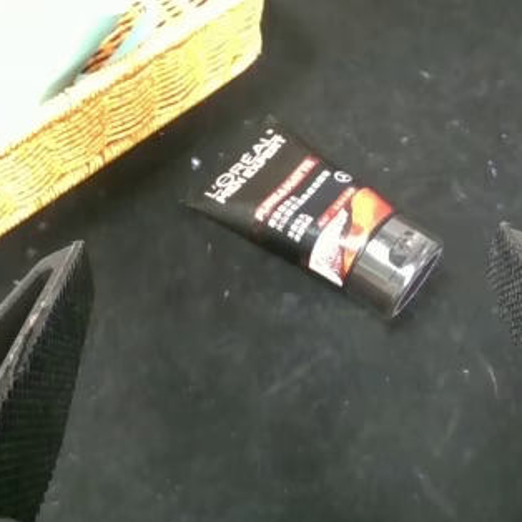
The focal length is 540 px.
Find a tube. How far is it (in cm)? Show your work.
Position in the image: (278, 195)
Endpoints: (289, 259), (350, 174)
Apparent size = √((350 - 289)² + (259 - 174)²) = 105 px
Real size ≈ 5.4 cm
Depth = focal length × real size / apparent size = 540 × 5.4 / 105 = 27.8 cm
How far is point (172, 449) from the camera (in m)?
0.260
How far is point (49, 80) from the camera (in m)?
0.245
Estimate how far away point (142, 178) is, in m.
0.302
